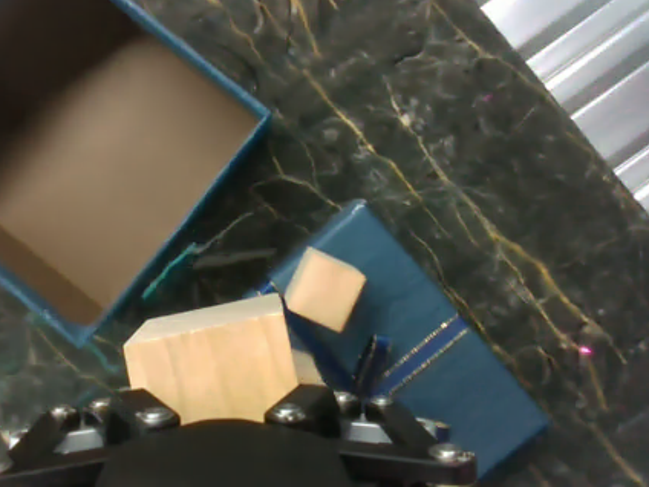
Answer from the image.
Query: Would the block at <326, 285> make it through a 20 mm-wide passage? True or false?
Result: False
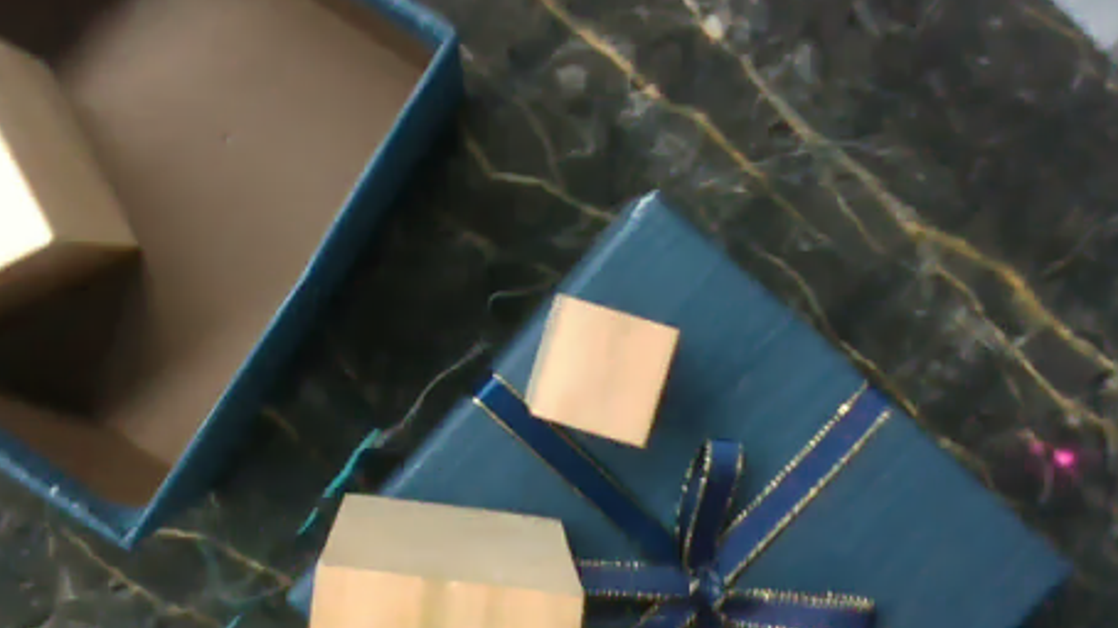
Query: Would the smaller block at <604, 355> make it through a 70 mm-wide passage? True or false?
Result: True
